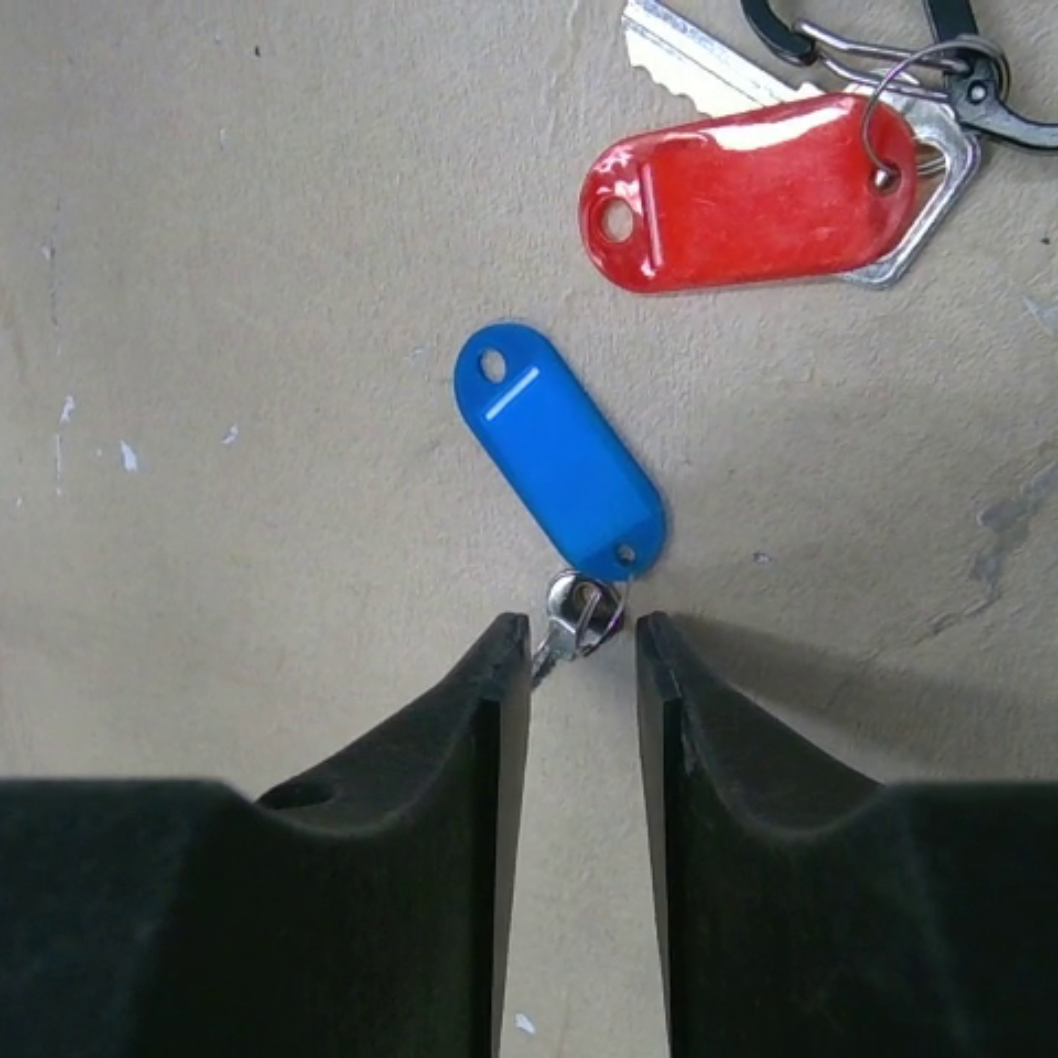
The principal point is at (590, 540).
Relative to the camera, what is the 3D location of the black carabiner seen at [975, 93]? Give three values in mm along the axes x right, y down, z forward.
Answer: (45, -53, 101)
